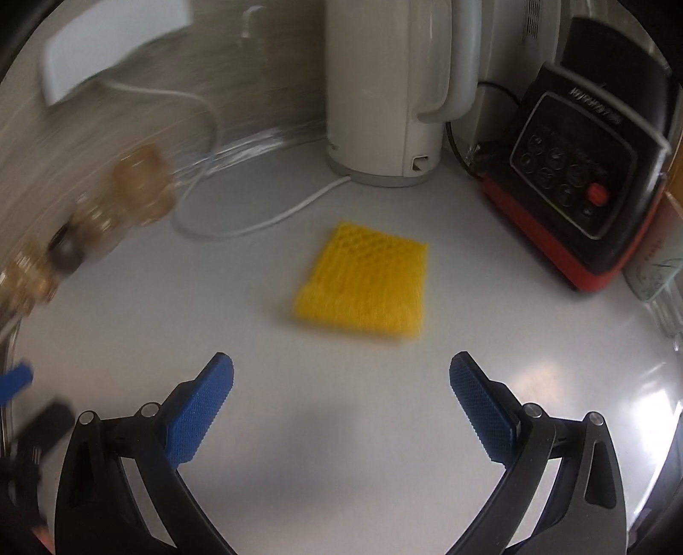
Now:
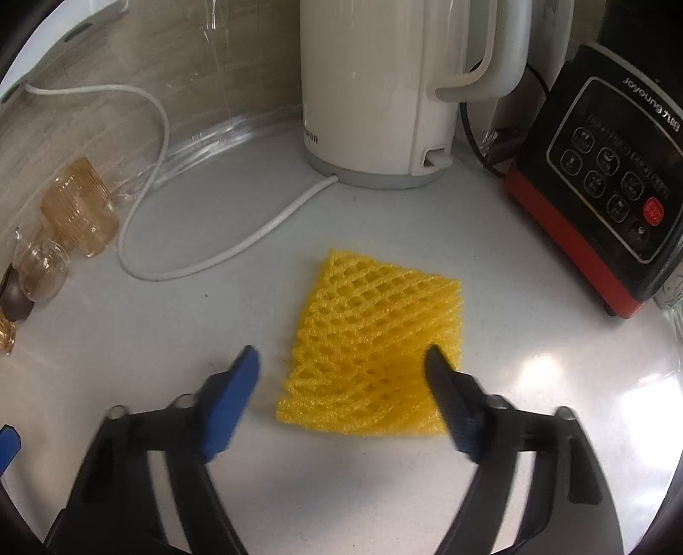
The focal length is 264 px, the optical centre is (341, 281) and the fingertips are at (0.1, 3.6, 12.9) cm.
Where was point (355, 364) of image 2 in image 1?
[350, 286]
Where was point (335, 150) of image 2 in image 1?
[349, 155]
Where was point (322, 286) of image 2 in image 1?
[332, 242]
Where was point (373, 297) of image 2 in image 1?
[365, 249]
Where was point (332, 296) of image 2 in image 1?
[338, 247]
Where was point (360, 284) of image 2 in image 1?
[357, 241]
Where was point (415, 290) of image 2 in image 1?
[395, 247]
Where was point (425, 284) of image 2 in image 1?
[401, 244]
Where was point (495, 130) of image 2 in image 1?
[478, 144]
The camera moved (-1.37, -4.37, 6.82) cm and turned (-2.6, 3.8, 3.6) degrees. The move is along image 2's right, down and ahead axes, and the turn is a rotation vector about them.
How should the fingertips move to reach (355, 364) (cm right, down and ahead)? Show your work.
Match in image 1: (350, 286)
Lens distortion: small
With the camera's turn undone = (350, 286) rotated by (2.6, -3.8, -3.6) degrees = (332, 274)
Disparity in y = 274 − 364 = -90 px
Pixels from centre = 274 − 281 = -7 px
Depth = (focal length × move down − pixels from centre × move ahead) / disparity = (264 × (-4.37) − (-7) × 6.82) / (-90) = (-1153.68 − (-47.74)) / (-90) = -1105.94 / (-90) = 12.3 cm
Right of the camera ≈ 0.7 cm
Down from the camera ≈ 4.0 cm
Offset = (right, down, depth) − fingertips = (0.7, 4.0, 12.3) − (0.1, 3.6, 12.9) = (0.6, 0.4, -0.6) cm
Between the fingers? yes
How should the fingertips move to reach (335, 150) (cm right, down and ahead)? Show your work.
Match in image 1: (349, 155)
Lens distortion: small
With the camera's turn undone = (349, 155) rotated by (2.6, -3.8, -3.6) degrees = (323, 140)
Disparity in x = 323 − 335 = -12 px
Pixels from centre = 323 − 341 = -18 px
Depth = (focal length × move right − pixels from centre × move ahead) / disparity = (264 × (-1.37) − (-18) × 6.82) / (-12) = (-361.68 − (-122.76)) / (-12) = -238.92 / (-12) = 19.9 cm
Right of the camera ≈ -0.5 cm
Down from the camera ≈ -10.9 cm
Offset = (right, down, depth) − fingertips = (-0.5, -10.9, 19.9) − (0.1, 3.6, 12.9) = (-0.6, -14.5, 7.0) cm
Between the fingers? no
